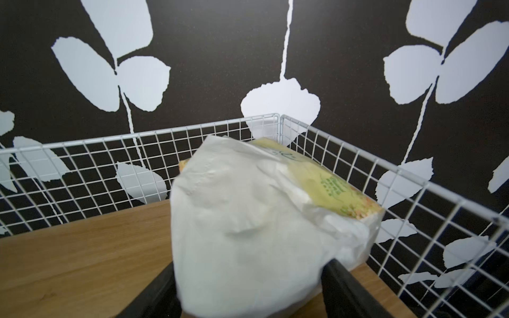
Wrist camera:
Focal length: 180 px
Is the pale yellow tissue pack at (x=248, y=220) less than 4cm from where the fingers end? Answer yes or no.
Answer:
Yes
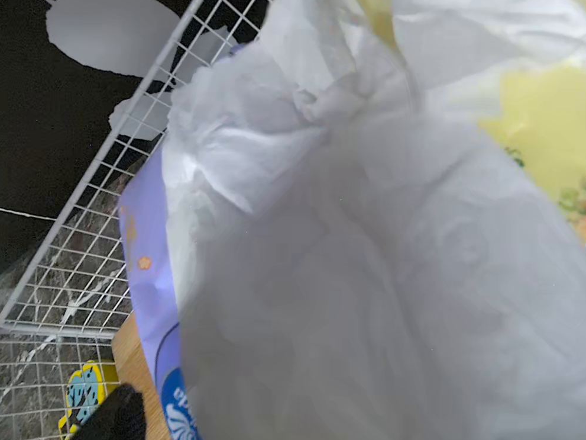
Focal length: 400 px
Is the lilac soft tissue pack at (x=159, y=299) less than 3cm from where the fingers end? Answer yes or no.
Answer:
No
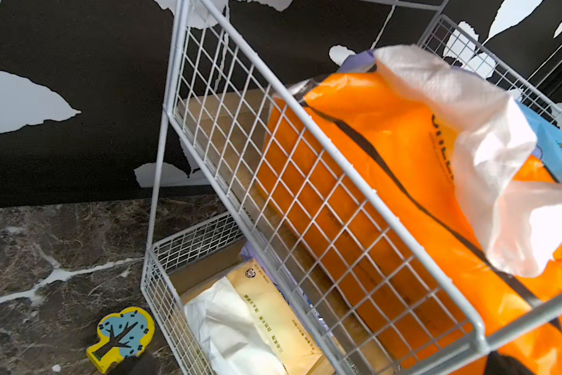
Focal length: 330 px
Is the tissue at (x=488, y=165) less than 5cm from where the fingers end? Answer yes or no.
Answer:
No
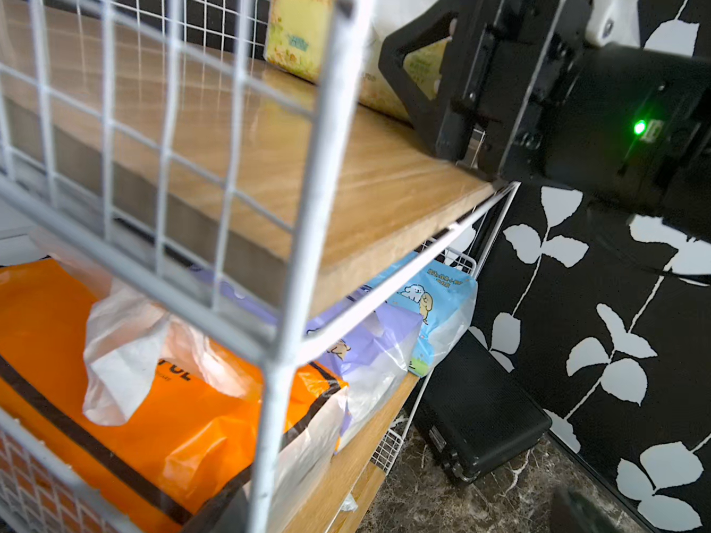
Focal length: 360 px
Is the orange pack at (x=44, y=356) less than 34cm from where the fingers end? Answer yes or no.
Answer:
Yes
